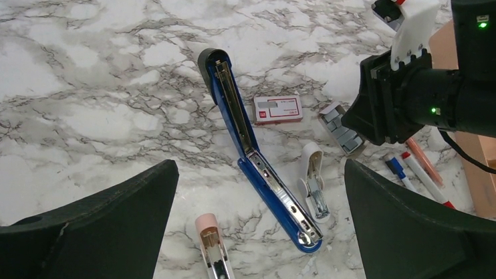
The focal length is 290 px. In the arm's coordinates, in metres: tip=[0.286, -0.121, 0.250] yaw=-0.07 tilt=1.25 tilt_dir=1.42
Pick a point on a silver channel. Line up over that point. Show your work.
Silver channel: at (309, 232)
Spot straight below the gripper: (223, 210)
Error right in the image ≈ 0.106 m
Error up in the image ≈ -0.028 m
Image right, in the arm's axes = (cos(yaw), sin(yaw)) = (cos(-0.07), sin(-0.07)) = (0.998, -0.070)
Image up, in the arm's axes = (-sin(yaw), cos(yaw)) = (0.070, 0.998)
Move = error right × image right + error up × image up = 0.106 × (0.998, -0.070) + (-0.028) × (0.070, 0.998) = (0.104, -0.035) m
New position = tip + move = (0.286, -0.121) + (0.104, -0.035) = (0.390, -0.156) m
Distance to move = √(0.104² + (-0.035)²) = 0.110 m
Already lined up (within 0.02 m)? 0.110 ≥ 0.02, so no
